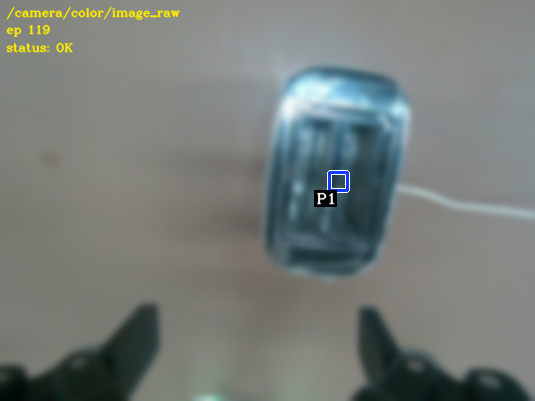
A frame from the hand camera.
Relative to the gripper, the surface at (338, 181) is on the right.
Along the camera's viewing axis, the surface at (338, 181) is 40.4 cm out.
